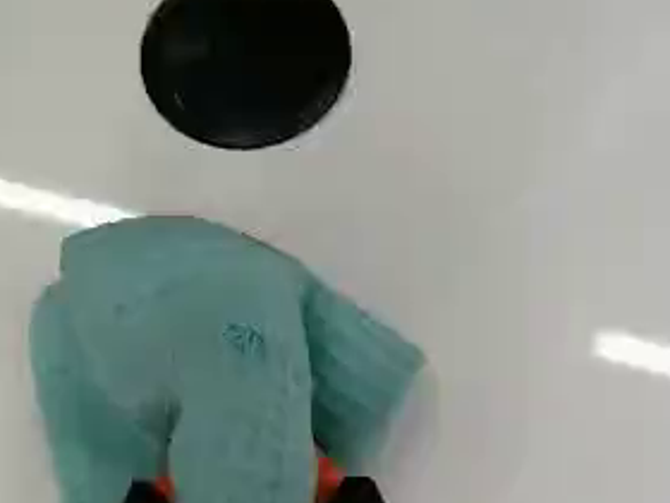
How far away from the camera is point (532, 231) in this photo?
24.3cm

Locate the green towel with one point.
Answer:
(204, 331)

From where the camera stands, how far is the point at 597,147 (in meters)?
0.26

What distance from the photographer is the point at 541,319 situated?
0.752 feet

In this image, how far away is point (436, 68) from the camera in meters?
0.27

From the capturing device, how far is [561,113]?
263 mm

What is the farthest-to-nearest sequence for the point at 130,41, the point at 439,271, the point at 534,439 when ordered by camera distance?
the point at 130,41
the point at 439,271
the point at 534,439

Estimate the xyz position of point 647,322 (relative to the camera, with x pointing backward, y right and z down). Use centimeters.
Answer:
(-23.3, 11.6, 2.8)

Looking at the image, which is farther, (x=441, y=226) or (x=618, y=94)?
(x=618, y=94)

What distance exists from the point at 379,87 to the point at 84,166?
0.13 metres

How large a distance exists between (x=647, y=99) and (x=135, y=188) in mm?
212

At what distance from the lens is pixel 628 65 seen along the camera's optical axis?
0.900 feet

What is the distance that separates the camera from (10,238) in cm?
21.8

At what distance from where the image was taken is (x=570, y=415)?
0.22 metres

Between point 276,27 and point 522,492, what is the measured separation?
212 mm

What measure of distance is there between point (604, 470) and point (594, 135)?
0.437 ft

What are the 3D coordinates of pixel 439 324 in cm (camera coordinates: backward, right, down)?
(-22.4, 3.9, 2.9)
